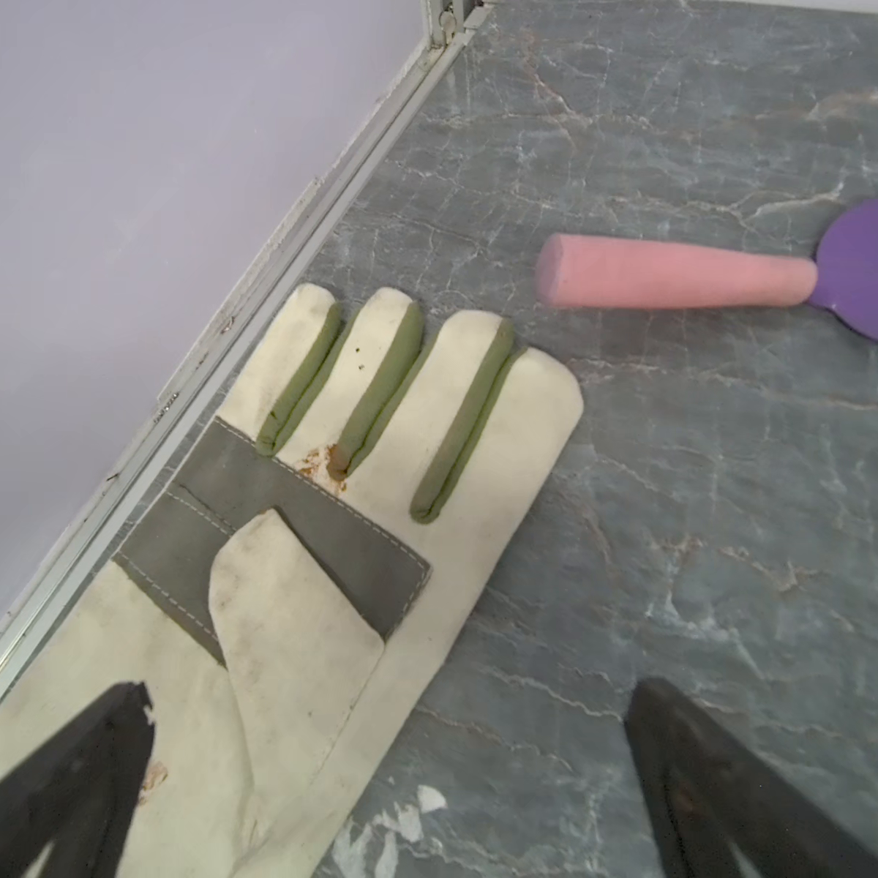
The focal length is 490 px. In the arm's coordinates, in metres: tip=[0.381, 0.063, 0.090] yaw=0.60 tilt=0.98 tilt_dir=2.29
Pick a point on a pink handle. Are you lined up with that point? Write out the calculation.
Pink handle: pixel (593, 272)
Spot straight below the gripper: (420, 715)
Offset right in the picture ~ 0.075 m
Offset up in the picture ~ 0.139 m
Picture right, in the arm's axes = (cos(yaw), sin(yaw)) = (cos(0.60), sin(0.60)) = (0.825, 0.565)
Picture up, in the arm's axes = (-sin(yaw), cos(yaw)) = (-0.565, 0.825)
Move = offset right * picture right + offset up * picture up = 0.075 * (0.825, 0.565) + 0.139 * (-0.565, 0.825) = (-0.017, 0.157) m
Target = tip + move = (0.381, 0.063) + (-0.017, 0.157) = (0.364, 0.220) m
Length of the move = sqrt((-0.017)**2 + 0.157**2) = 0.158 m
Lined up (within 0.02 m)? 0.158 >= 0.02, so no
